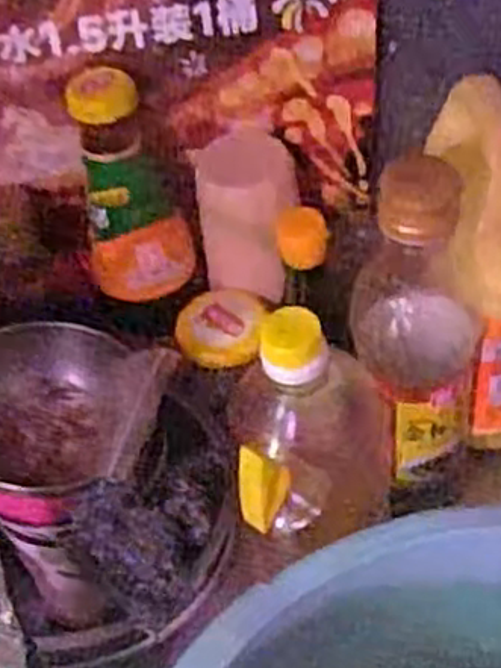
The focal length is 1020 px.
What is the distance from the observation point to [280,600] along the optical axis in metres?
0.488

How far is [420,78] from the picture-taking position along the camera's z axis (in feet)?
2.052

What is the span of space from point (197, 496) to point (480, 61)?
1.015ft

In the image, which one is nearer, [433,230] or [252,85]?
[433,230]

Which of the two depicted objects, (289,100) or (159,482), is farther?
(289,100)

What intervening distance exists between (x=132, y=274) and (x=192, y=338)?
5.3cm

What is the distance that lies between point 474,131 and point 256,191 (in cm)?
13.4

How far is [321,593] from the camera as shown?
494 mm

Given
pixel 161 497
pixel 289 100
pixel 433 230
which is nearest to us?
pixel 433 230

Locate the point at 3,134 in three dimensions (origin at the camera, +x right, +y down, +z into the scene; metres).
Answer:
(-0.144, -0.116, 0.620)

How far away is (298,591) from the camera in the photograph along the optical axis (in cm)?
49.0

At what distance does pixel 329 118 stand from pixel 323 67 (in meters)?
0.035

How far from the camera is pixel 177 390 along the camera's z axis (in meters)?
0.604

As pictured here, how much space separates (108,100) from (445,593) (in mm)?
323

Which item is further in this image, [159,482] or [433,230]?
[159,482]

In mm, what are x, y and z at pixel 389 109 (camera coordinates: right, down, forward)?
(86, -137, 638)

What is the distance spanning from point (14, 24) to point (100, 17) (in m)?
0.046

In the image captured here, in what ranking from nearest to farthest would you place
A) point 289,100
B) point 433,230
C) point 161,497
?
point 433,230 → point 161,497 → point 289,100

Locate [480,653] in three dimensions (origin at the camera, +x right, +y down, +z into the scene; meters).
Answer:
(0.127, 0.176, 0.544)

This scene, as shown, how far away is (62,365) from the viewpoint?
60.7 cm

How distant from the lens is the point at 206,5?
580 millimetres

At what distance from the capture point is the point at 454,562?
1.684 ft

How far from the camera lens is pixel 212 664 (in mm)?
475
